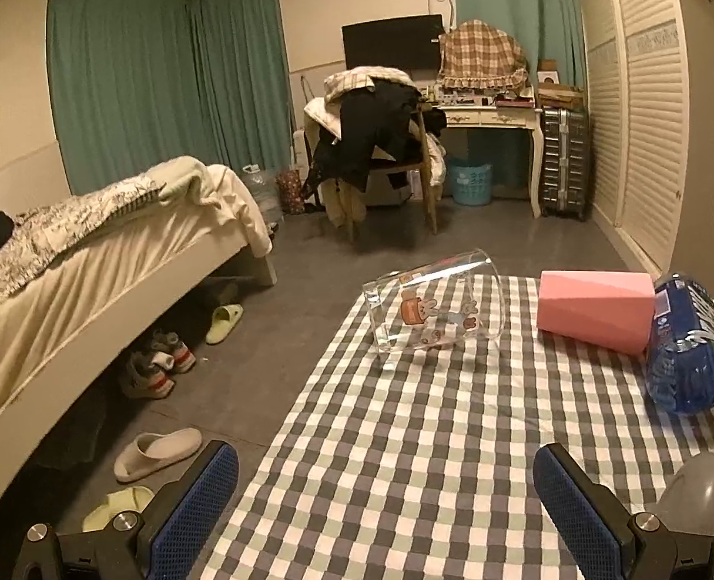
[INFO] bed pixel: (75, 293)
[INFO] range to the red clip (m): Not in view.
[INFO] nearest pick (the spot at pixel (307, 138), the spot at pixel (596, 455)): spot at pixel (596, 455)
[INFO] depth reading for the spot at pixel (369, 76) (m): 1.38
[INFO] estimated depth of the blue bottle (m): 0.15
